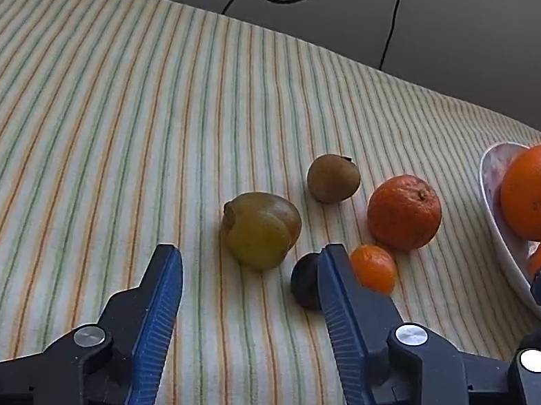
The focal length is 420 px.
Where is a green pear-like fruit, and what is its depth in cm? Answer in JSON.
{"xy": [259, 230], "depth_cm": 16.6}
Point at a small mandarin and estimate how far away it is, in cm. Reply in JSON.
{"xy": [373, 268], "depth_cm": 17.4}
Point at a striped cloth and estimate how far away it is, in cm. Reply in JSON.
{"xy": [18, 171], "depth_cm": 16.8}
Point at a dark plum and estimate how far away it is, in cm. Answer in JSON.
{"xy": [304, 282], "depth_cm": 16.8}
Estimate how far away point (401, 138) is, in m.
0.290
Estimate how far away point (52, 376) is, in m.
0.068
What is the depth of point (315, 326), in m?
0.164
